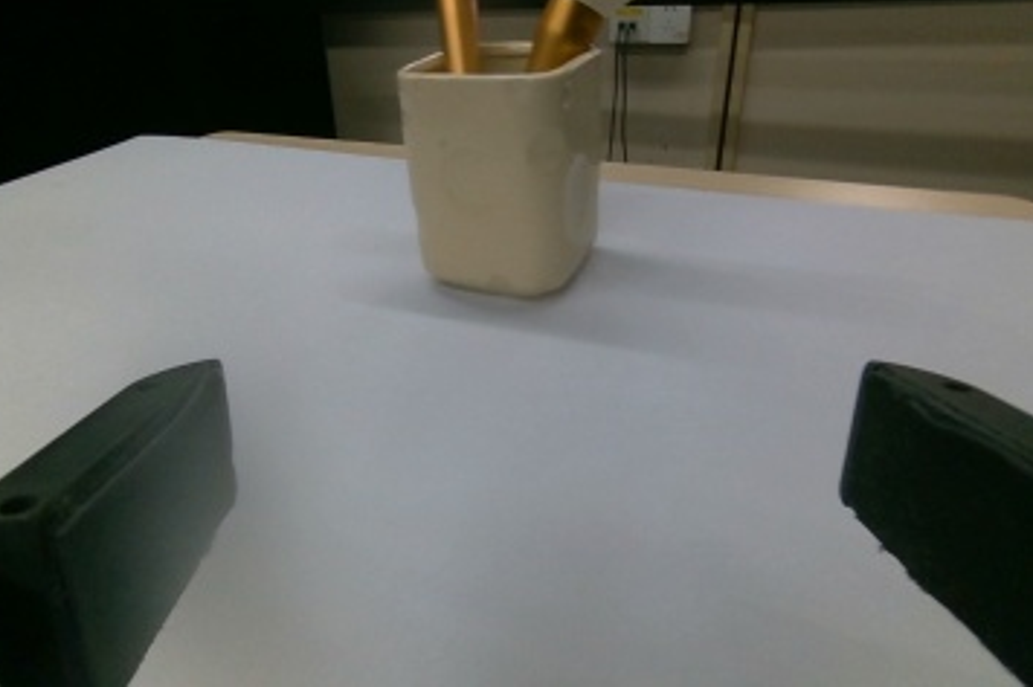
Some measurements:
the cream square cup near 503,126 width estimate: 9.4 cm.
measured depth of the cream square cup near 503,126: 26.7 cm.
